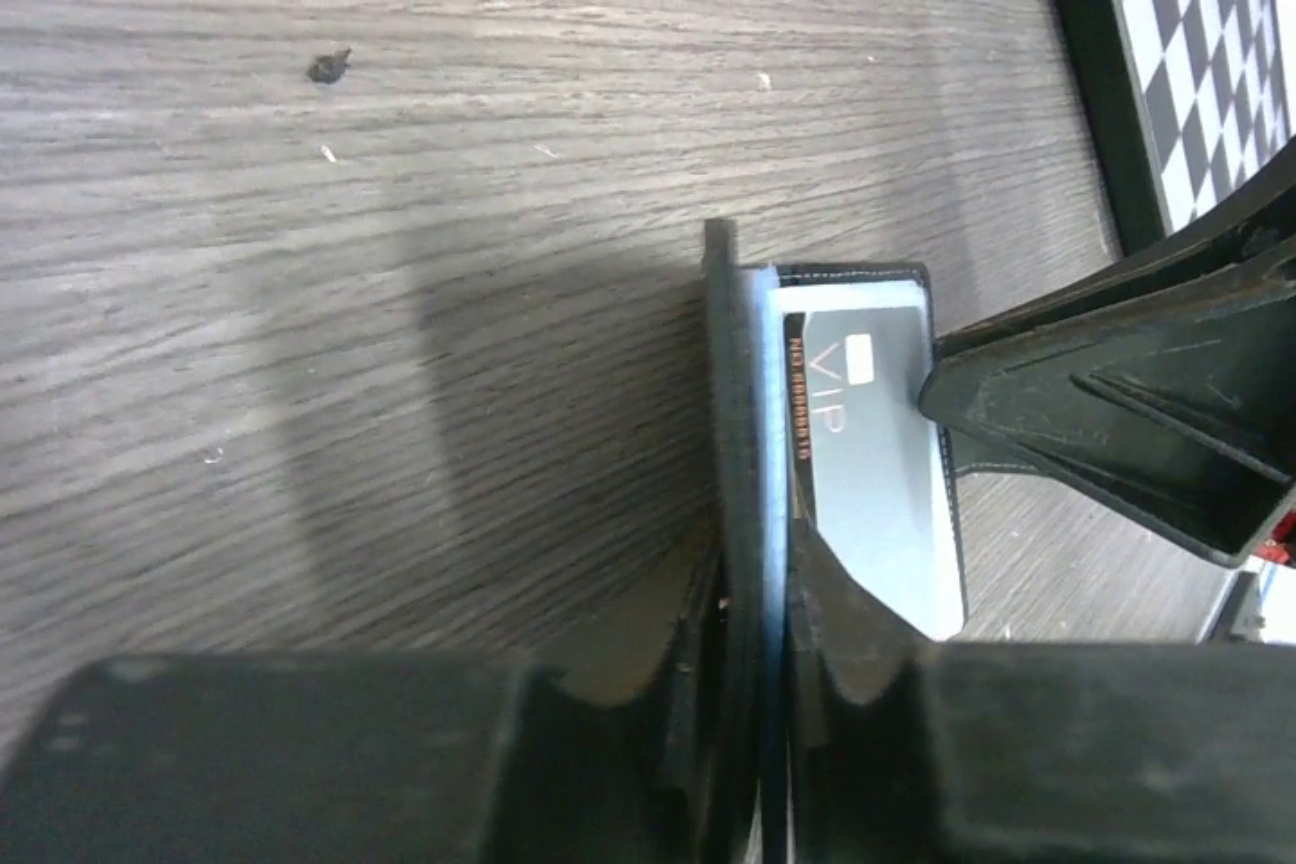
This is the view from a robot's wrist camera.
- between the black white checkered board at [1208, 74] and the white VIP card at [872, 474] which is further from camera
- The black white checkered board.
